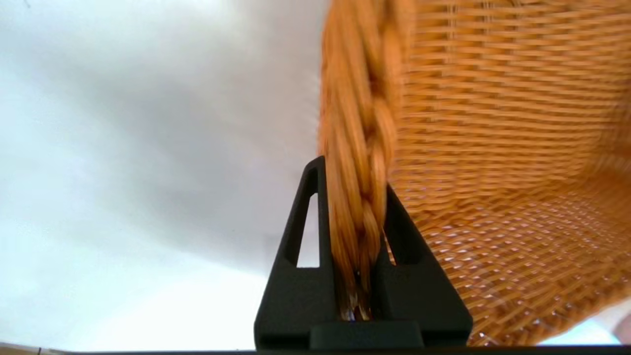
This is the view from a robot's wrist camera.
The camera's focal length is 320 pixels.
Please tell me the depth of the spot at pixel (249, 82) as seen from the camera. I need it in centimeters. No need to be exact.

Maybe 16 centimeters.

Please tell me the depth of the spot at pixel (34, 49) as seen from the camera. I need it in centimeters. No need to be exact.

Maybe 13 centimeters.

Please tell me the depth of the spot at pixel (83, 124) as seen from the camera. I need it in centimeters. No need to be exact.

Maybe 14 centimeters.

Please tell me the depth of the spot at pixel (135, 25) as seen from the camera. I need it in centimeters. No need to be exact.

Maybe 13 centimeters.

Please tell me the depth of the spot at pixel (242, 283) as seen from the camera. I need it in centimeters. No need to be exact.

Maybe 21 centimeters.

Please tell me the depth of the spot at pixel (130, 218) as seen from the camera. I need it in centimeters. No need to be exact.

Maybe 17 centimeters.

